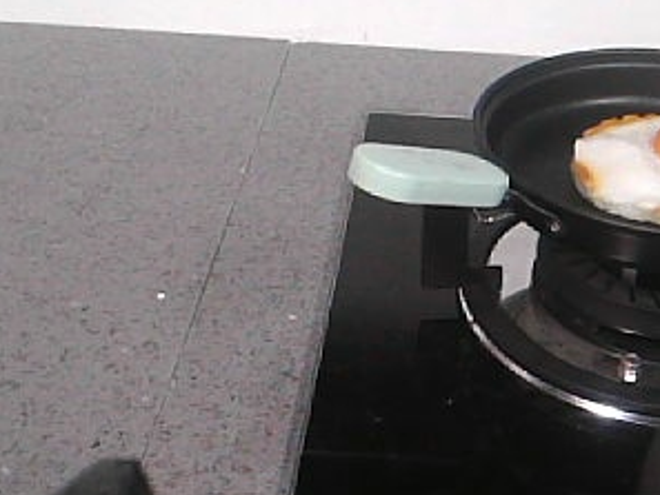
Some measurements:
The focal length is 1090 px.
What's the depth to point (565, 132)? Reply in plain English.
=> It's roughly 49.7 centimeters from the lens.
Compare point (561, 183) with point (341, 7): which one is closer to the camera? Reply in plain English.
=> Point (561, 183) is in front.
Along the viewing direction, how far away is point (285, 338)? Reply in plain English.
=> Looks like 48.3 centimeters.
